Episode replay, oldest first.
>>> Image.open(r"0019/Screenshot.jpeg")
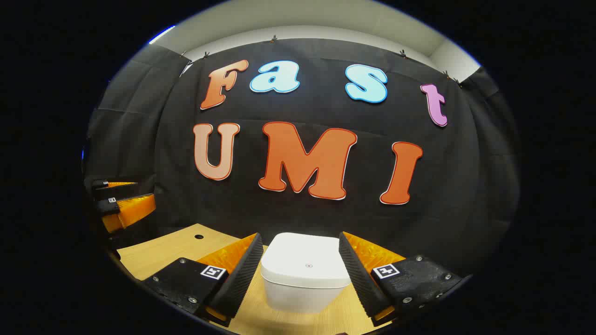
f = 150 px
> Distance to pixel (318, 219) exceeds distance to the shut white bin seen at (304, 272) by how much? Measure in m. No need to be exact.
0.34
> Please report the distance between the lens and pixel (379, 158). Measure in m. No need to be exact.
0.48
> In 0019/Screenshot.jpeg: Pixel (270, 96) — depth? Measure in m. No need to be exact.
0.53
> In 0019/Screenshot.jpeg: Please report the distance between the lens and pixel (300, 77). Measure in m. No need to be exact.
0.50
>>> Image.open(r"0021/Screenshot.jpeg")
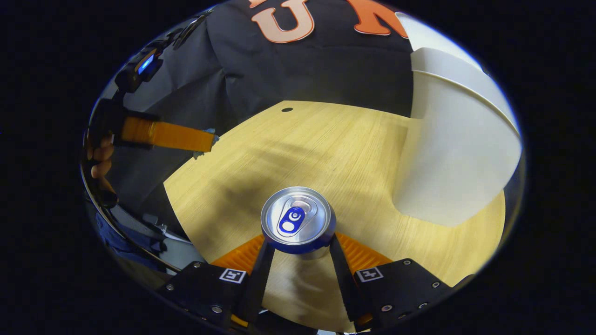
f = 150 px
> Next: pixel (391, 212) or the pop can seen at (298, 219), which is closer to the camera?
pop can seen at (298, 219)
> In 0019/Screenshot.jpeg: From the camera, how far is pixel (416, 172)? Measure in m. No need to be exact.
0.46
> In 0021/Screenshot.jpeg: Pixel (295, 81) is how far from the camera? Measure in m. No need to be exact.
0.57
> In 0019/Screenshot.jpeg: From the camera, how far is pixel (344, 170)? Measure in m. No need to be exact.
0.50
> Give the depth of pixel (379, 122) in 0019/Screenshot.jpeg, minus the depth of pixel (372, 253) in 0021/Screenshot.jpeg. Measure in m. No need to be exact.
0.38
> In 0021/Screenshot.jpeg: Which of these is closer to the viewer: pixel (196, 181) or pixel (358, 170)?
pixel (358, 170)
